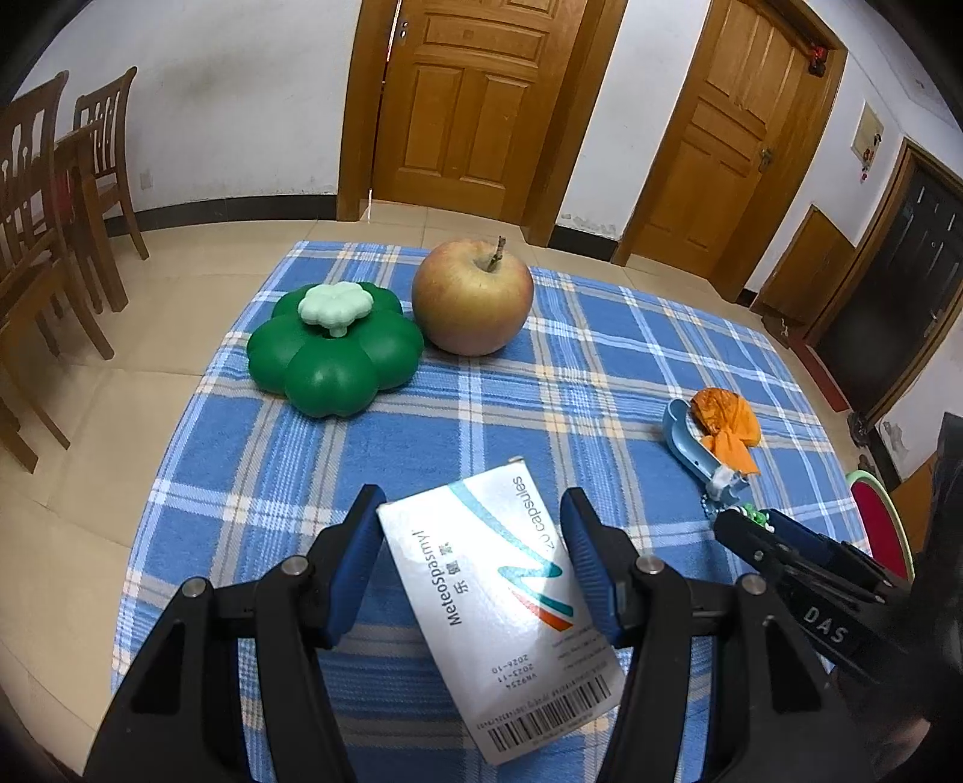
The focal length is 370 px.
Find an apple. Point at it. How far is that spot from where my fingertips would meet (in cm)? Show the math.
Where the fingertips would meet: pixel (476, 494), depth ~ 13.1 cm
Apple: pixel (473, 292), depth ~ 18.2 cm
Ahead = object depth - fingertip depth = 18.2 - 13.1 = 5.1 cm
Right of the fingertips ~ -0.2 cm
Down from the fingertips ~ -8.8 cm
Distance = sqrt(ahead**2 + right**2 + down**2) = sqrt(5.1**2 + (-0.2)**2 + (-8.8)**2) = 10.2 cm
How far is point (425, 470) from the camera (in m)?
0.17
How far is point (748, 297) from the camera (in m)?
1.89
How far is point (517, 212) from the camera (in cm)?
169.4
